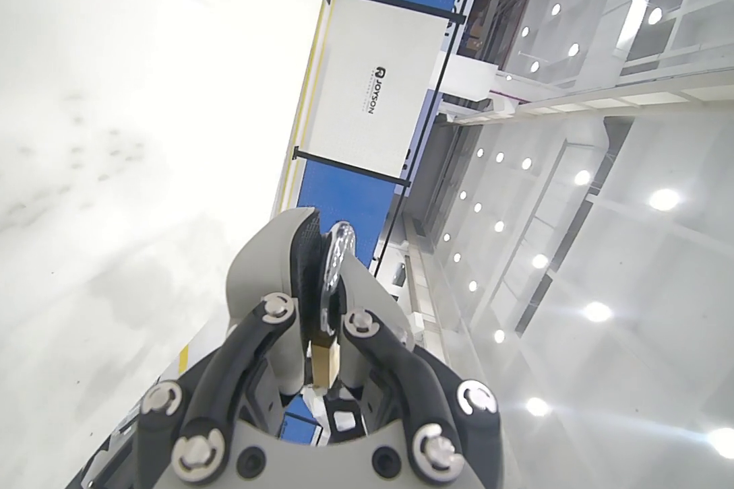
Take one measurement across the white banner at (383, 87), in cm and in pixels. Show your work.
True size ≈ 103.8 cm
Opposite edges: (321, 72), (423, 98)
Size in pixels = sqrt((423 - 321)^2 + (98 - 72)^2) = 105 px
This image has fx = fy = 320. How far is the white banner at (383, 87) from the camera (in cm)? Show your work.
Distance = focal length * true size / size in pixels = 320 * 103.8 / 105 = 316.3 cm
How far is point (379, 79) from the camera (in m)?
3.094
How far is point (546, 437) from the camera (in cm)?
382.2
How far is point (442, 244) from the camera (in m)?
7.095
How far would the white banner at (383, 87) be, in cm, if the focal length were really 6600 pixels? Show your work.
Distance = focal length * true size / size in pixels = 6600 * 103.8 / 105 = 6524.6 cm
